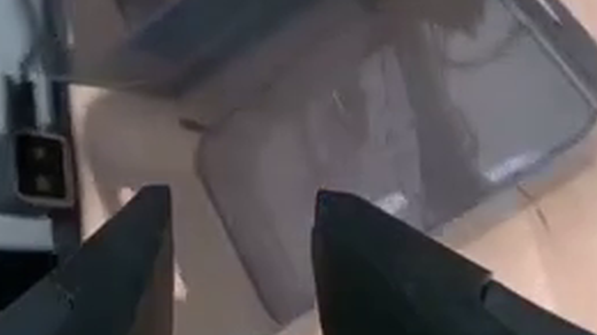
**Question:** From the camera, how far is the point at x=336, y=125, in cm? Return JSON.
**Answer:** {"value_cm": 37.8}

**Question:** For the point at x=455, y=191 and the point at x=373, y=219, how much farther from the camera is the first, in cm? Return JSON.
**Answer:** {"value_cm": 25.0}

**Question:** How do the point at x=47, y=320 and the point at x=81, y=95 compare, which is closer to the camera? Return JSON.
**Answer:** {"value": "point at x=47, y=320"}

